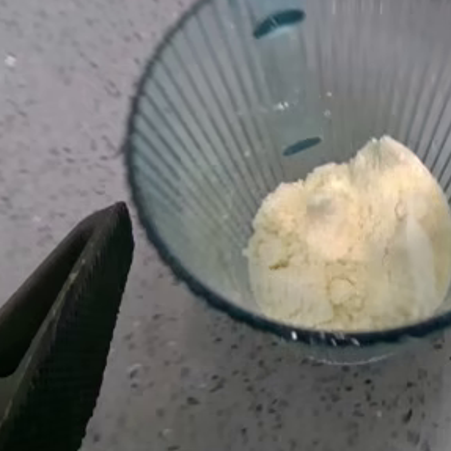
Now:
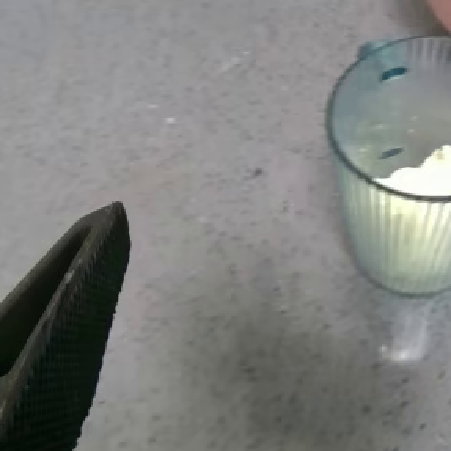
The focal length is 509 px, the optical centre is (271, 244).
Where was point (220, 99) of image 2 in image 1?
[85, 32]
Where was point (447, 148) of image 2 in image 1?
[385, 142]
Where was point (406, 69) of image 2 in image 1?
[304, 16]
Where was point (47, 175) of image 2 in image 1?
out of view
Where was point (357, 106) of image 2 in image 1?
[212, 82]
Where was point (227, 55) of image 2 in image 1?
out of view
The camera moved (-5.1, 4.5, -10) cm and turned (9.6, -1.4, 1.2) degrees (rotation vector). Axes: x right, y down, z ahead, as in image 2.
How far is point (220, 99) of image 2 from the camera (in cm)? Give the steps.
In image 1: (85, 32)
Lens distortion: small
Corrected for the turn = (85, 32) rotated by (-9.6, 1.4, -1.2) degrees = (105, 131)
Parallax in x = 105 - 220 = -115 px
Pixels from centre = 105 - 271 = -166 px
Depth = (focal length * move right - pixels from centre * move ahead) / parallax = (509 * (-5.1) - (-166) * (-10)) / (-115) = (-2595.9 - 1660) / (-115) = -4255.9 / (-115) = 37.0 cm
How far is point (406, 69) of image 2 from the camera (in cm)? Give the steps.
In image 1: (304, 16)
Lens distortion: small
Corrected for the turn = (304, 16) rotated by (-9.6, 1.4, -1.2) degrees = (311, 111)
Parallax in x = 311 - 406 = -95 px
Pixels from centre = 311 - 271 = 40 px
Depth = (focal length * move right - pixels from centre * move ahead) / parallax = (509 * (-5.1) - 40 * (-10)) / (-95) = (-2595.9 - (-400)) / (-95) = -2195.9 / (-95) = 23.1 cm
